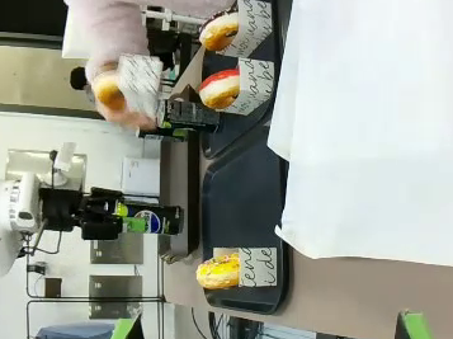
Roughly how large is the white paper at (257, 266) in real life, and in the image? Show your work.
Real size ≈ 5.1 cm
Endpoints: (257, 248), (257, 286)
Size in the image = 286 − 248 = 38 px
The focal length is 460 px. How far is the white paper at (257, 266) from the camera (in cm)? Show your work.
Distance = focal length × real size ÷ size in the image = 460 × 5.1 ÷ 38 = 61.7 cm
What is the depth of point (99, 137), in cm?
398.6
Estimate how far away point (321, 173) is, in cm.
47.3
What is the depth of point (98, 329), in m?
3.80
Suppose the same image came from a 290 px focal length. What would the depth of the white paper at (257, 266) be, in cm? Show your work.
Distance = focal length × real size ÷ size in the image = 290 × 5.1 ÷ 38 = 38.9 cm
